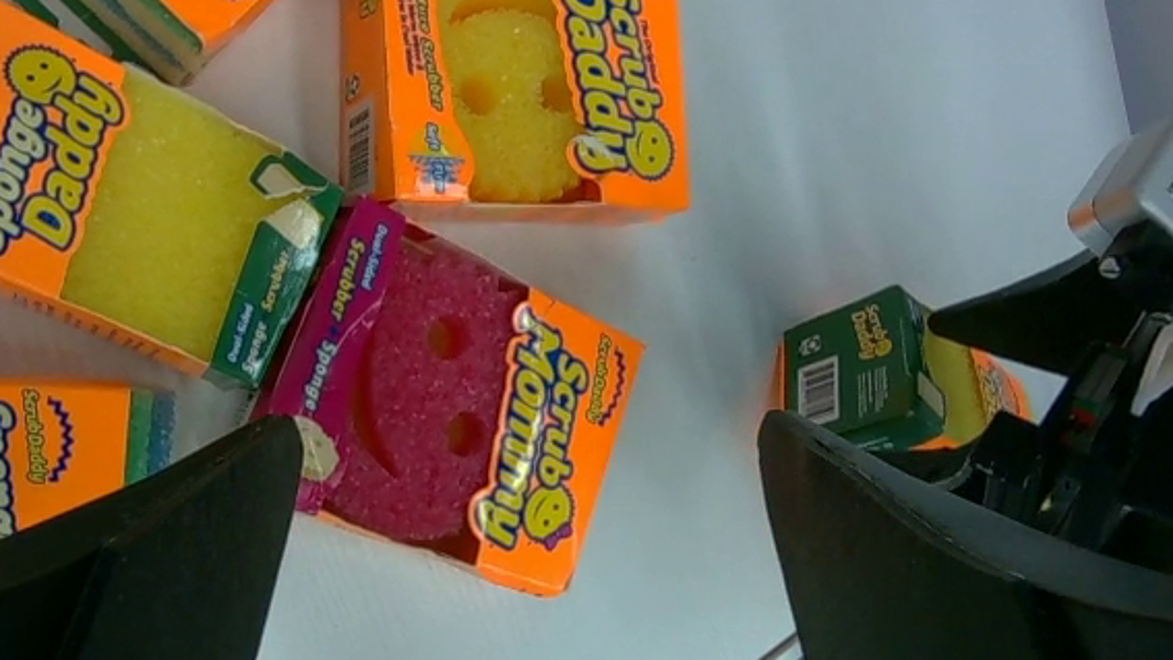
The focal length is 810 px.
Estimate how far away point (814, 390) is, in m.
0.391
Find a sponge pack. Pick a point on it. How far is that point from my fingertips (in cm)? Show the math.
Where the fingertips would meet: at (526, 434), depth ~ 14.9 cm
Sponge pack: at (21, 162), depth ~ 21.4 cm
Forward = object depth - fingertip depth = 21.4 - 14.9 = 6.5 cm
Right of the fingertips ~ -13.5 cm
Down from the fingertips ~ -6.4 cm
Straight-line distance = sqrt(forward**2 + right**2 + down**2) = sqrt(6.5**2 + (-13.5)**2 + (-6.4)**2) = 16.3 cm
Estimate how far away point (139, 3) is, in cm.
23.7
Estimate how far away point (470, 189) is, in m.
0.291
